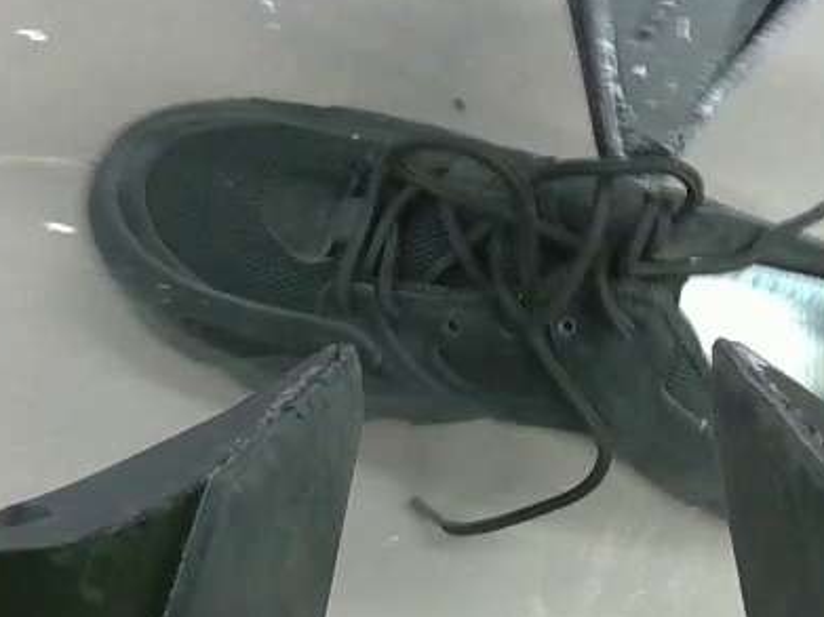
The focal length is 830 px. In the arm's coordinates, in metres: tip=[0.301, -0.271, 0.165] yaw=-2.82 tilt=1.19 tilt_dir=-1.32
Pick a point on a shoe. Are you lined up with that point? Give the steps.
Shoe: at (500, 283)
Where the gripper would land, going straight down: (476, 425)
Offset right in the image ≈ 0.001 m
Offset up in the image ≈ 0.031 m
Image right, in the arm's axes = (cos(yaw), sin(yaw)) = (cos(-2.82), sin(-2.82)) = (-0.949, -0.316)
Image up, in the arm's axes = (-sin(yaw), cos(yaw)) = (0.316, -0.949)
Move = offset right × image right + offset up × image up = 0.001 × (-0.949, -0.316) + 0.031 × (0.316, -0.949) = (0.009, -0.030) m
New position = tip + move = (0.301, -0.271) + (0.009, -0.030) = (0.310, -0.301) m
Length of the move = √(0.009² + (-0.030)²) = 0.031 m
Lined up (within 0.02 m)? 0.031 ≥ 0.02, so no
